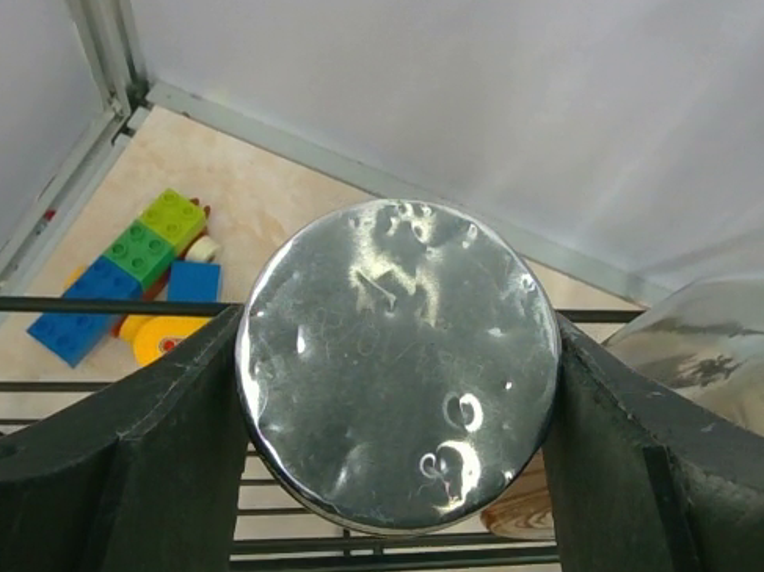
Operator: the round silver lid, width
Round it.
Robot: About 5 cm.
Operator: Camera-to-round silver lid range? Round it.
Robot: About 12 cm.
